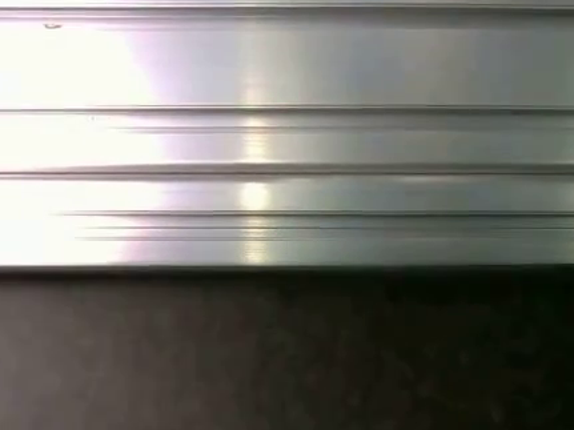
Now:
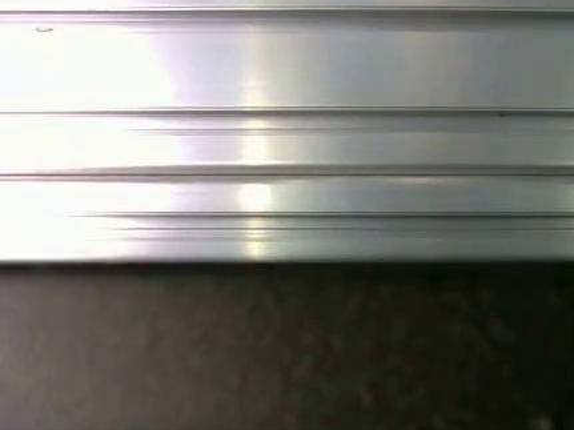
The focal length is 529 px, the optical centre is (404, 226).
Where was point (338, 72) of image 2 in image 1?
[344, 70]
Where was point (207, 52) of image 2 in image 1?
[211, 49]
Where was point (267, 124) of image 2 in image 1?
[268, 122]
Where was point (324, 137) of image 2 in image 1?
[326, 136]
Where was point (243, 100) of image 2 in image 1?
[243, 98]
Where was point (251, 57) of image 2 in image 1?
[255, 55]
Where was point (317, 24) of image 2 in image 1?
[322, 21]
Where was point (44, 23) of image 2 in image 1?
[47, 19]
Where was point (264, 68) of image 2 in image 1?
[268, 65]
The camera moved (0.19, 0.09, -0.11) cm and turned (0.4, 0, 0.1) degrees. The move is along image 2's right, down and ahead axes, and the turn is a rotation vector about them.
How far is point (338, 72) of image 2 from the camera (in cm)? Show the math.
Same point in image 1: (344, 70)
Lens distortion: small
With the camera's turn undone = (344, 70) rotated by (-0.4, 0, -0.1) degrees = (344, 74)
Shift in x = 344 - 338 = 6 px, too small to triangulate
Depth by eye ≈ 20.4 cm
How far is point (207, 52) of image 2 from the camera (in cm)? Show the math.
Same point in image 1: (211, 49)
Lens distortion: small
With the camera's turn undone = (211, 49) rotated by (-0.4, 0, -0.1) degrees = (211, 53)
Shift in x = 211 - 207 = 4 px, too small to triangulate
Depth by eye ≈ 20.4 cm
